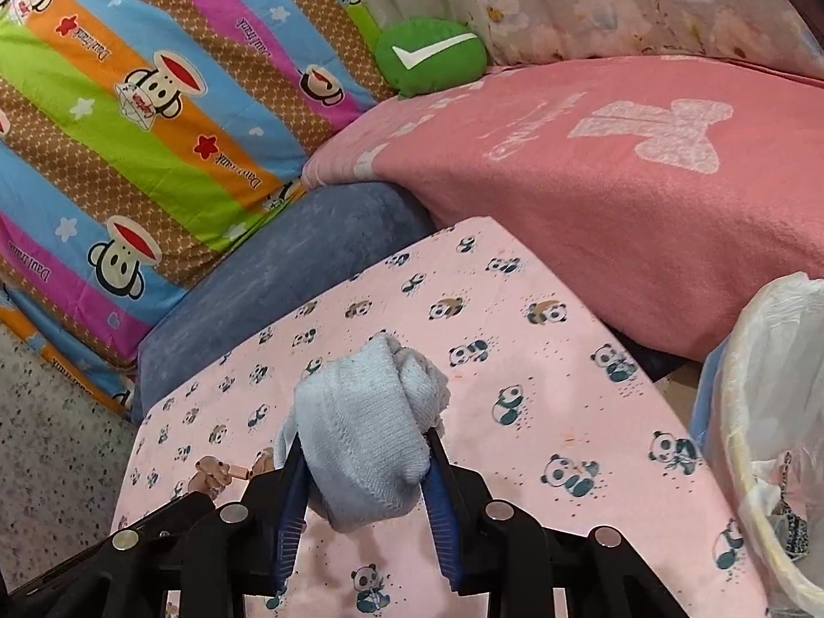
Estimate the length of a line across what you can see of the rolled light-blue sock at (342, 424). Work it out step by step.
Physical span ≈ 4.3 cm
Endpoints: (292, 405), (430, 458)
Span in the image = sqrt((430 - 292)^2 + (458 - 405)^2) = 148 px
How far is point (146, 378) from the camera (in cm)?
70.1
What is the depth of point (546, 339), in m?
0.262
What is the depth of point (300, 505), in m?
0.092
